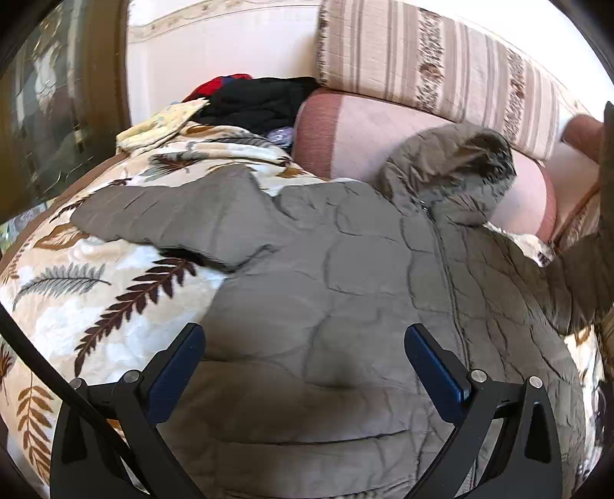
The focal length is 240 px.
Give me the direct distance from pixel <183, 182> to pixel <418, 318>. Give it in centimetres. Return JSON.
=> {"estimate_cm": 45.6}
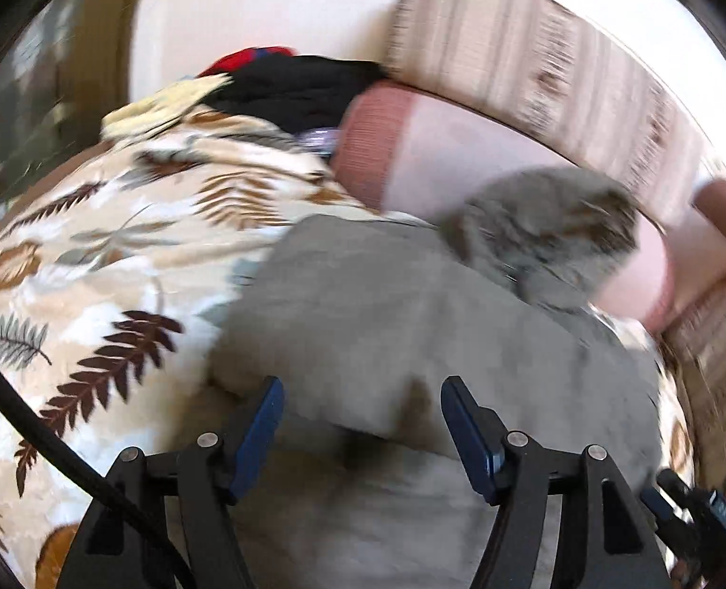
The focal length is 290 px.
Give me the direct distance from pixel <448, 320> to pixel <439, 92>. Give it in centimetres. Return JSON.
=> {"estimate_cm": 42.3}
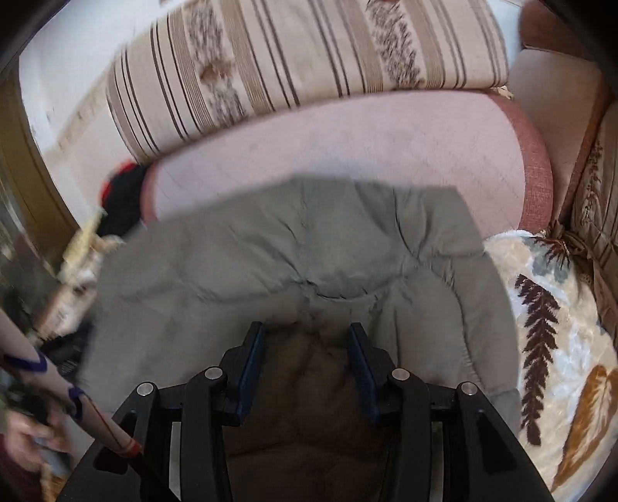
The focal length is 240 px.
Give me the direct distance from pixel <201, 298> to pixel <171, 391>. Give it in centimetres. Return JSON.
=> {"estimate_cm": 10.3}
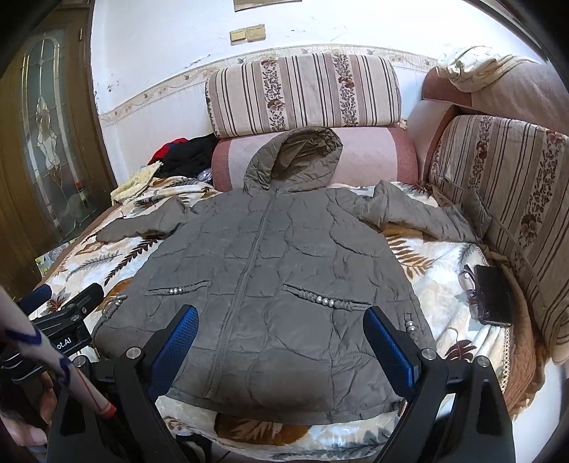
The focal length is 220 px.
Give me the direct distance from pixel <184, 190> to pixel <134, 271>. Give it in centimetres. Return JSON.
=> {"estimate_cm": 44.9}
